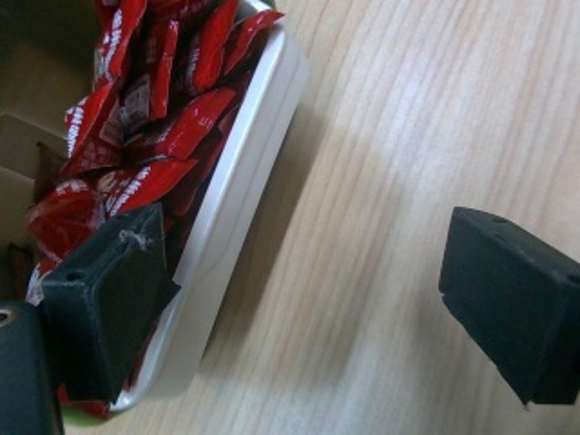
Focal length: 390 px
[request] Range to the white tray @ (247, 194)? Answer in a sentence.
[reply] It's 0.125 m away.
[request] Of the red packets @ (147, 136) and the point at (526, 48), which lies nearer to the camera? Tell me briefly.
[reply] Closer: the red packets @ (147, 136)
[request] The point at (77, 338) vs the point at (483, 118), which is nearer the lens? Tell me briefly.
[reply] Going with the point at (77, 338).
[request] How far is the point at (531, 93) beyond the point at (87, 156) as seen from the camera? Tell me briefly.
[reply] Roughly 0.028 m farther from the camera.
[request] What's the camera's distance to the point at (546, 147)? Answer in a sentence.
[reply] It's about 0.131 m away.
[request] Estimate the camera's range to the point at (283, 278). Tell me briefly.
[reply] Somewhere near 0.169 m.
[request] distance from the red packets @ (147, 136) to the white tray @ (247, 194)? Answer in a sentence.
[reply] The distance is about 0.035 m.
